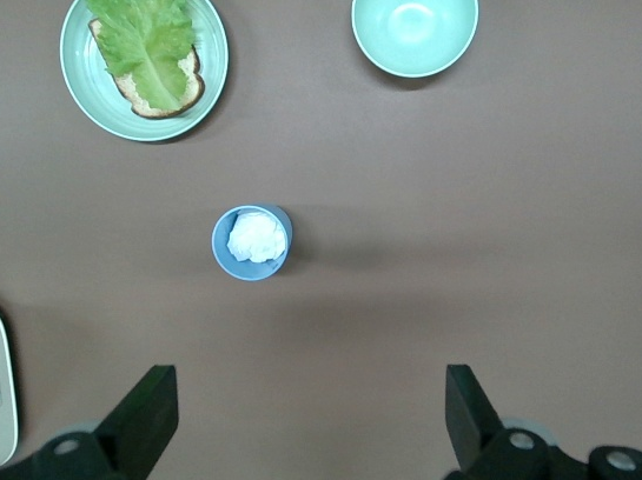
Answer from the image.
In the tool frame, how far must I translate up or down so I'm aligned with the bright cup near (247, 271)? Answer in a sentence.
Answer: It's 4.2 cm down.
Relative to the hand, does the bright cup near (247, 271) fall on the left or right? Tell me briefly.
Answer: Confirmed: left.
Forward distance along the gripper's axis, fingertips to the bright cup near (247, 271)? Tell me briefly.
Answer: About 33.3 cm along the axis.
